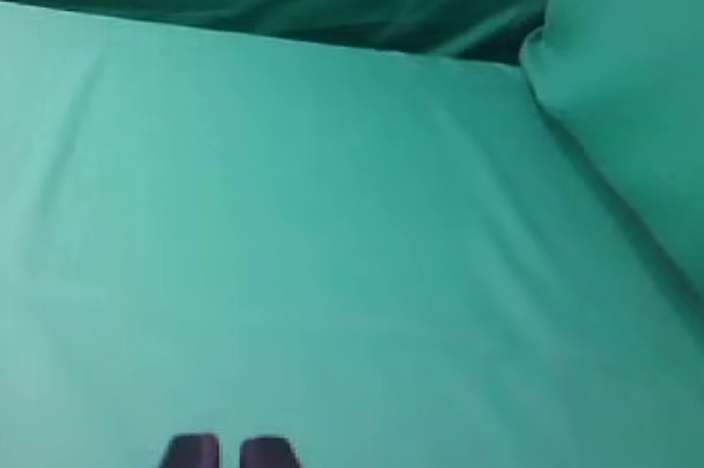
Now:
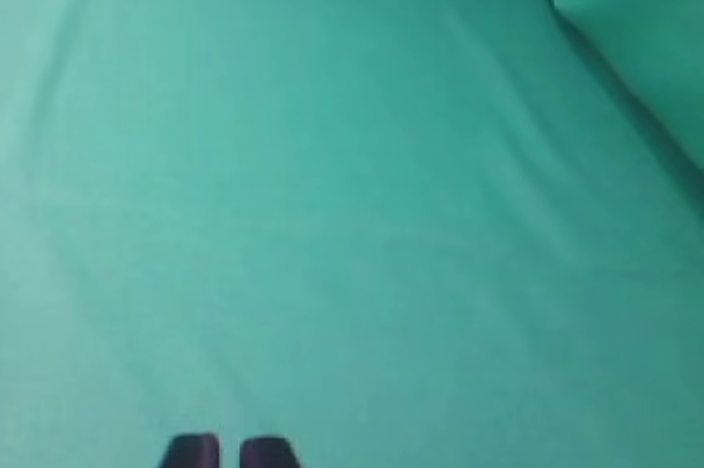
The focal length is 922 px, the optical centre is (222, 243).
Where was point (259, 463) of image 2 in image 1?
on the gripper
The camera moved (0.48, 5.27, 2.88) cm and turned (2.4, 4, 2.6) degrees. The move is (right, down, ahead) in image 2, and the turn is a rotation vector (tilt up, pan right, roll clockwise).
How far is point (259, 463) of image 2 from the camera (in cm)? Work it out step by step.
Same point in image 1: it moves with the camera, so can't triangulate
Depth by eye ≈ 10.6 cm
